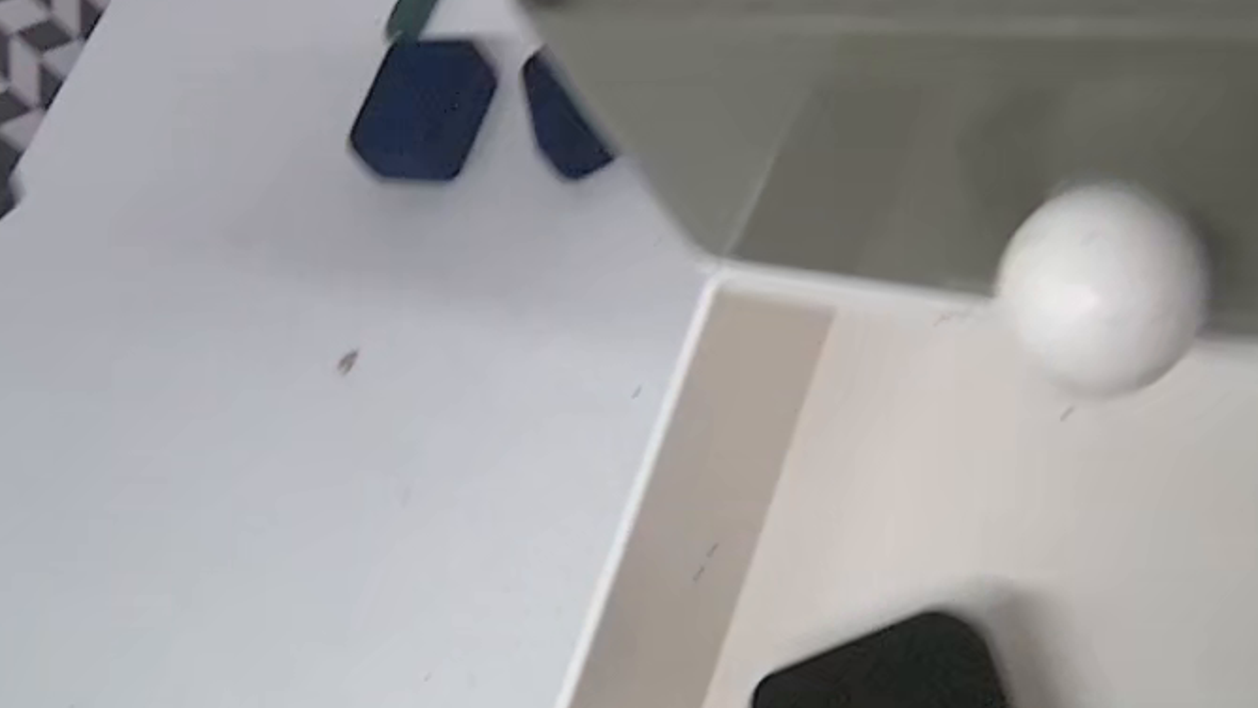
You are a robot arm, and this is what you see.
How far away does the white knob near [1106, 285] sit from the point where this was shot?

Roughly 16.9 cm.

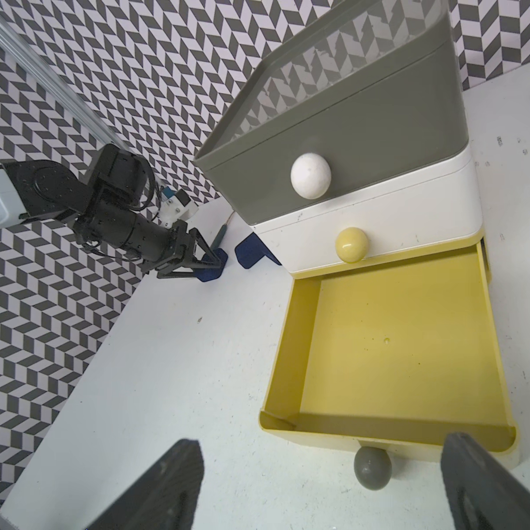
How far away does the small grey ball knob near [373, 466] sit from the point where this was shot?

Roughly 21.5 cm.

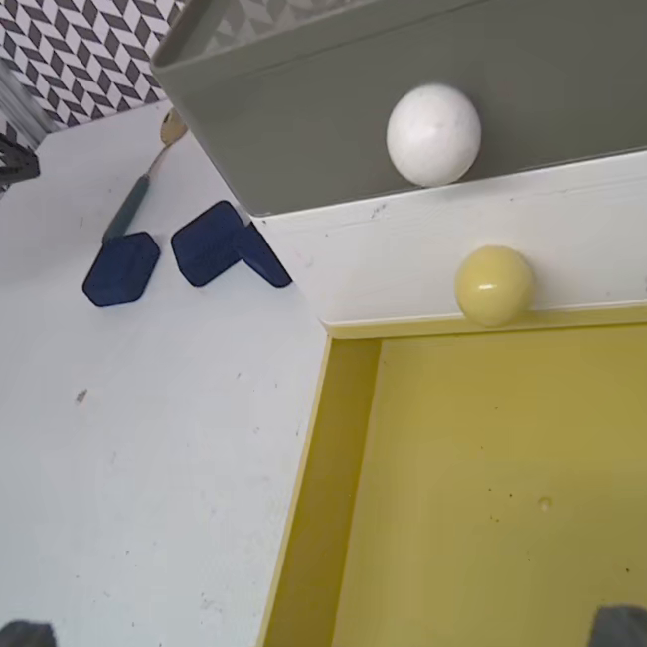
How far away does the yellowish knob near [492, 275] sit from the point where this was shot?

Roughly 24.0 cm.

